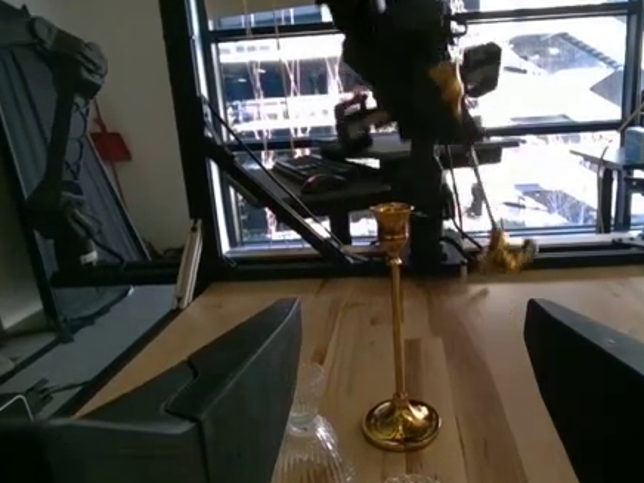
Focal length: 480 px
Q1. Please report the distance between the lens and the point at column 547, row 167. Measure in m. A rough figure will do. Use a full sentence.
A1. The point at column 547, row 167 lies at roughly 3.2 m from the camera.

Q2. Determine whether the point at column 257, row 93 or the point at column 99, row 275 is closer to the camera. Use a full sentence.
A2. Between the point at column 99, row 275 and the point at column 257, row 93, the nearer to the camera turns out to be the point at column 99, row 275.

Q3. Next, the distance between the point at column 257, row 93 and the point at column 99, row 275. Measure in m. A rough figure will do. Use a full sentence.
A3. Taking depth into account, the point at column 257, row 93 and the point at column 99, row 275 are 3.0 m apart.

Q4. Camera-to-point at column 333, row 74 range, in m? A rough figure will do. Use a full sentence.
A4. The point at column 333, row 74 lies at roughly 3.5 m from the camera.

Q5. Identify the one closer to the camera: the point at column 136, row 273 or the point at column 467, row 343. Use a full sentence.
A5. Measured from the camera, the closer of the point at column 136, row 273 and the point at column 467, row 343 is the point at column 467, row 343.

